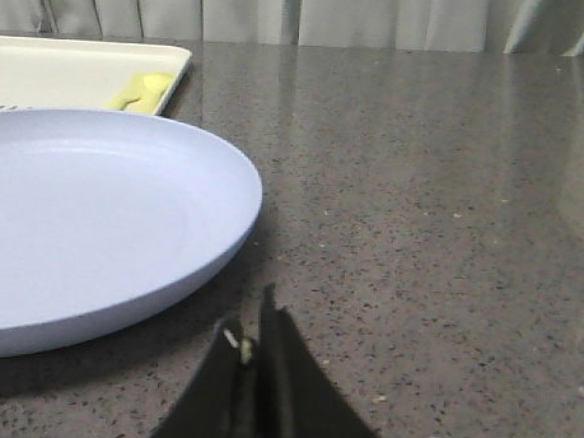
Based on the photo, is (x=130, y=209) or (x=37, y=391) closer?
(x=37, y=391)

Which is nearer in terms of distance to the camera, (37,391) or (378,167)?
(37,391)

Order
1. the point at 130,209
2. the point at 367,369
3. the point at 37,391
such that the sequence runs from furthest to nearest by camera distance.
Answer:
the point at 130,209 → the point at 367,369 → the point at 37,391

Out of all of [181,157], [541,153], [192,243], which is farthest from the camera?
[541,153]

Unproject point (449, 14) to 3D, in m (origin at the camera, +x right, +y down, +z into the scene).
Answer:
(0.170, -0.221, 0.688)

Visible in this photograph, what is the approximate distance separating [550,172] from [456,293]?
0.564ft

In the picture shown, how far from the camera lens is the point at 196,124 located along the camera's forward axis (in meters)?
0.465

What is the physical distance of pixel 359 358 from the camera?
244 millimetres

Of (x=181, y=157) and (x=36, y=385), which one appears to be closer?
(x=36, y=385)

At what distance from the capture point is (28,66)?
569mm

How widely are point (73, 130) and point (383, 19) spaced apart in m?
0.439

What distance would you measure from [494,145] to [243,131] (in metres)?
0.179

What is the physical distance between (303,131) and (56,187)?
18.8 cm

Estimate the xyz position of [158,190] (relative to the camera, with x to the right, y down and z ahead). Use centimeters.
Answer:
(-7.5, -1.6, 34.6)

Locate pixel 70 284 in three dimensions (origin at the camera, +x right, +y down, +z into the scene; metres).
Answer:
(-0.097, 0.029, 0.269)

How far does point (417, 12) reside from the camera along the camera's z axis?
69.5cm

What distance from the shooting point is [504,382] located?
240 mm

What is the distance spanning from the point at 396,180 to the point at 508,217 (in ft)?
0.226

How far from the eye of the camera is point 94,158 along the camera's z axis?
0.371 m

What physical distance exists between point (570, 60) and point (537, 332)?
0.523m

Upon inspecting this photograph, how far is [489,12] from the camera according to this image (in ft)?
2.294

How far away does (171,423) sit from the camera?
0.260 ft

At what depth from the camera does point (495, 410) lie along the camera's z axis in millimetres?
227
